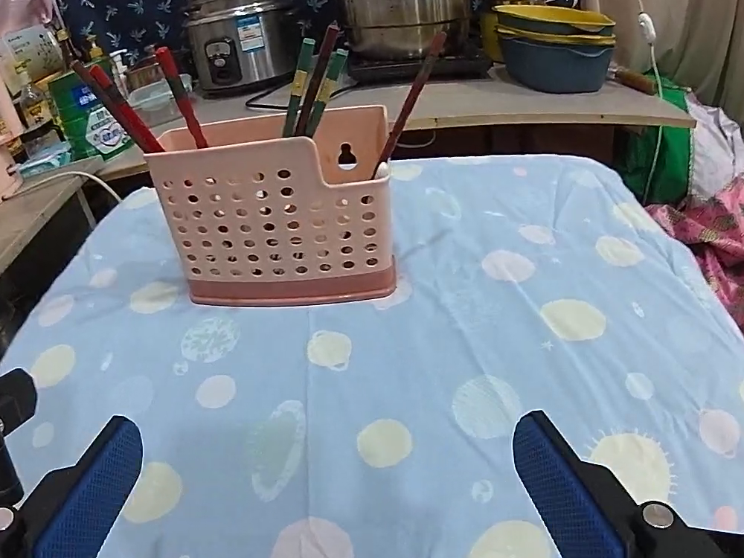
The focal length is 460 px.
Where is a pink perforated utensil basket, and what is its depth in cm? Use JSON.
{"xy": [270, 219], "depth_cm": 34.3}
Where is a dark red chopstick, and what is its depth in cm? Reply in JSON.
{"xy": [167, 62], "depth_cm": 24.7}
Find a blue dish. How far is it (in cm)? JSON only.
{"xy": [555, 68], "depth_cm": 66.1}
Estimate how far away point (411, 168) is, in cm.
56.4
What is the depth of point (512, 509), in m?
0.224
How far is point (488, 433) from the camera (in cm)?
26.5
